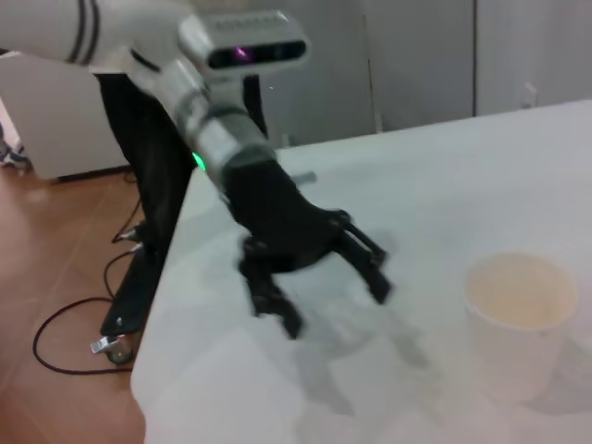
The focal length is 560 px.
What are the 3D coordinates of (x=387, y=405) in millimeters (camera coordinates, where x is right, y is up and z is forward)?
(61, -131, 406)

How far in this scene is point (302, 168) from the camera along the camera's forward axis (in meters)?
0.72

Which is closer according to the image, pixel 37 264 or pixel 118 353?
pixel 118 353

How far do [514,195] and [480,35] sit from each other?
1.56 meters

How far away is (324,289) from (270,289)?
0.15 m

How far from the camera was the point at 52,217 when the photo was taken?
2.33 meters

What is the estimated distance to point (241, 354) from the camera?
46.8 centimetres

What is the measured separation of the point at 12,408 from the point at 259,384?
1.38 m

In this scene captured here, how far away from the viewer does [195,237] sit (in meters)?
0.62

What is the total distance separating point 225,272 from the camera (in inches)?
22.14

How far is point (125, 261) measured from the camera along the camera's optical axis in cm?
195.7

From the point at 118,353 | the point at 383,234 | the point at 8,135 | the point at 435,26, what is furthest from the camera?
the point at 8,135

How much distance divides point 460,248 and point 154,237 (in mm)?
1162

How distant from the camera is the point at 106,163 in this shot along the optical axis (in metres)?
2.53

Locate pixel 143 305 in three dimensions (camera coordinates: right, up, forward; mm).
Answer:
(-459, -239, 1630)

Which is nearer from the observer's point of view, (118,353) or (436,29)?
(118,353)

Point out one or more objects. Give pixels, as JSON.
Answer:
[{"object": "cup", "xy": [520, 319]}]

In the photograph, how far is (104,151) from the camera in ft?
8.18
